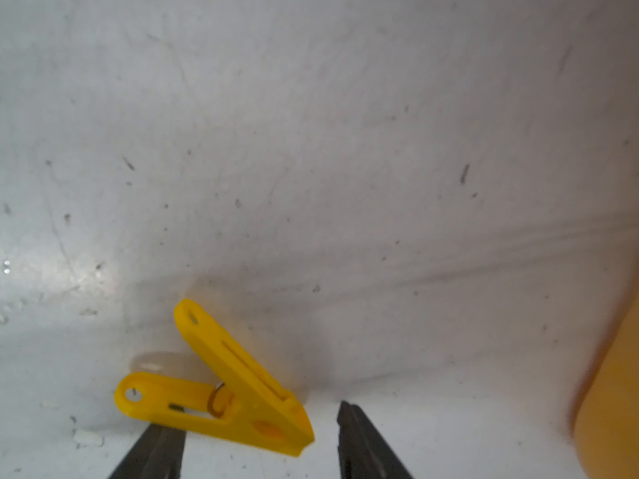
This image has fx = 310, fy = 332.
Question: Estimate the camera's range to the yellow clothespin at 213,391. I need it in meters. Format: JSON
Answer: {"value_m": 0.083}

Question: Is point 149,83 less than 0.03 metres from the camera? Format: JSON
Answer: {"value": false}

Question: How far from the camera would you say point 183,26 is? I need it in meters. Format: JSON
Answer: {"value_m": 0.059}

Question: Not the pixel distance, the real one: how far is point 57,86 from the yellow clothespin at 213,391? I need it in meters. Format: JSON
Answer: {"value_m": 0.078}

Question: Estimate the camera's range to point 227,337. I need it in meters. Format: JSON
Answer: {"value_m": 0.081}

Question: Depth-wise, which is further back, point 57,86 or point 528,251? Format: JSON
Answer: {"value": "point 528,251"}

